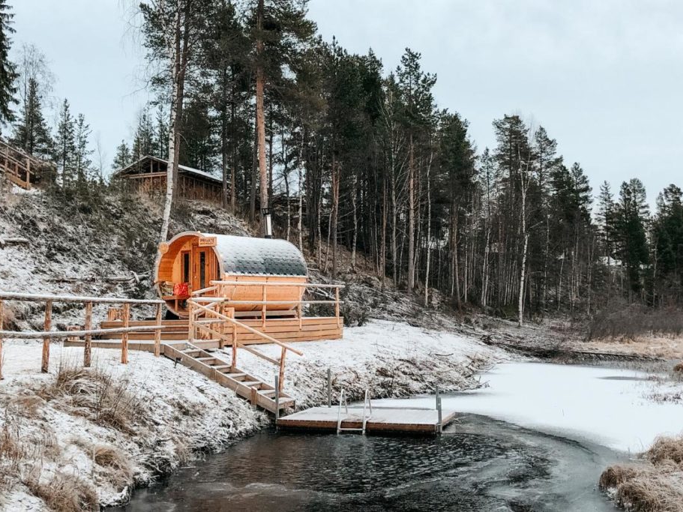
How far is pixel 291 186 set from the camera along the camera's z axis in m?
45.8

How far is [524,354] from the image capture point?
26.6 metres

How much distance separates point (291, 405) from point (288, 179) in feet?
99.7

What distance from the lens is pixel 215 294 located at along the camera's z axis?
1753 cm

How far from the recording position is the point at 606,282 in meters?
64.4

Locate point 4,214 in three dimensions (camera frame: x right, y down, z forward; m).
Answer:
(-11.74, -1.44, 20.46)

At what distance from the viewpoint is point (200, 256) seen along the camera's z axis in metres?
19.9

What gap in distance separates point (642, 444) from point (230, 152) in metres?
33.5

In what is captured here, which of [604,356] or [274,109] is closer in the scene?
[604,356]

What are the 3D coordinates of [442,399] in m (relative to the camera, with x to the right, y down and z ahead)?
(2.76, 3.92, 15.73)

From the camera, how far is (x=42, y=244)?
20575 mm

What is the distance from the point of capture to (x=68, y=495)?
6.39 m

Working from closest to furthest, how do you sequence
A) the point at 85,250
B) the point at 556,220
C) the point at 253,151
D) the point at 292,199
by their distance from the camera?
the point at 85,250
the point at 253,151
the point at 292,199
the point at 556,220

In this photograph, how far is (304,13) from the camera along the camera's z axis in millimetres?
26209

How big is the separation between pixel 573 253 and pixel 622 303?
1905 centimetres

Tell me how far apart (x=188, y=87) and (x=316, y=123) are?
25.2ft

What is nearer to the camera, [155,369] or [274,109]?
[155,369]

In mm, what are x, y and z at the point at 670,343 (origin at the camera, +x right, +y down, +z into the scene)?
(16296, 4340, 28365)

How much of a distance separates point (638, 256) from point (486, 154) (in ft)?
64.6

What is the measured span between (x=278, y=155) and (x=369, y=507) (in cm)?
3425

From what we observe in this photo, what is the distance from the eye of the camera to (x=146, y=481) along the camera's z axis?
813cm

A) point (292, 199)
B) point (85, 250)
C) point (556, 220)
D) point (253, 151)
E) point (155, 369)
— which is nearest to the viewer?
point (155, 369)

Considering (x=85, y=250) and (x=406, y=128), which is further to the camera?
(x=406, y=128)
